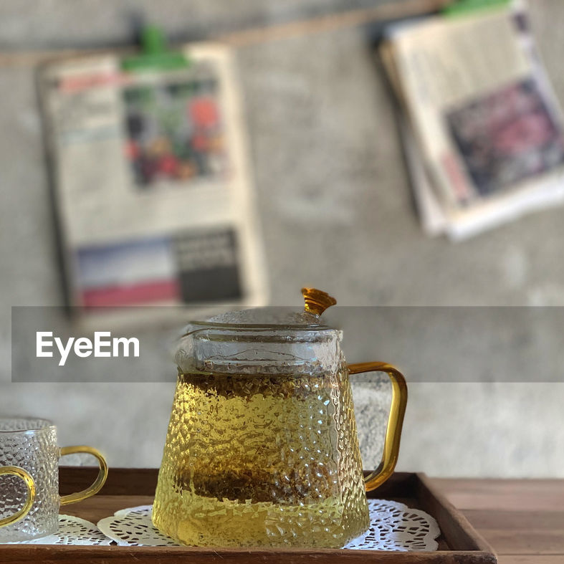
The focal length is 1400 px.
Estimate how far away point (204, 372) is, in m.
0.818
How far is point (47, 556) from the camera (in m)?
0.753
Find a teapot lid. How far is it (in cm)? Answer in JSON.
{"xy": [264, 341], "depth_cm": 80.6}
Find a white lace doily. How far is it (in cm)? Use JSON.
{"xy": [378, 534], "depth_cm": 84.2}
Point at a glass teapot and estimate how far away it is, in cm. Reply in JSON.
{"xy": [269, 434], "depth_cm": 79.0}
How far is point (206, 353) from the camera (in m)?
0.820
